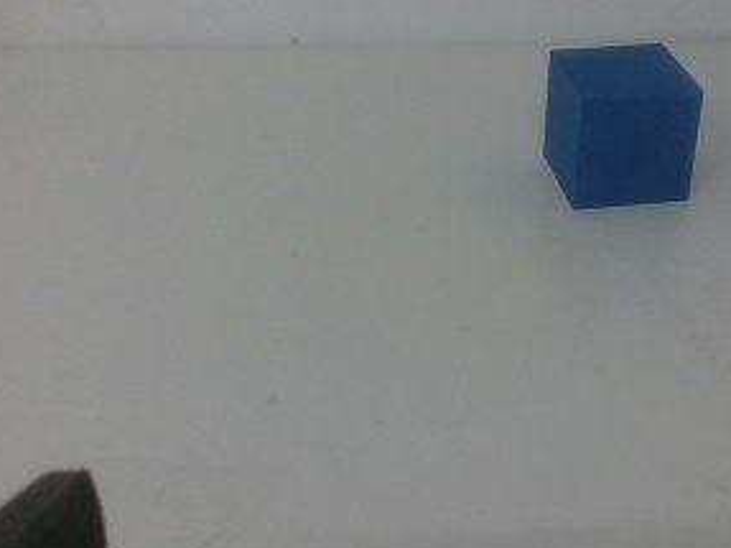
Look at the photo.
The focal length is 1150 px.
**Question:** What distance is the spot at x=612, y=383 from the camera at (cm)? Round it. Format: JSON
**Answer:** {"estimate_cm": 38}

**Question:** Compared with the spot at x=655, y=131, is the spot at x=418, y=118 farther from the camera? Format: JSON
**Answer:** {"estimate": true}

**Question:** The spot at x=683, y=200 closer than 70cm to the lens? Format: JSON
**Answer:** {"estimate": true}

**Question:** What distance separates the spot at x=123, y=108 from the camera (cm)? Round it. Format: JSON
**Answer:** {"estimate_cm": 58}

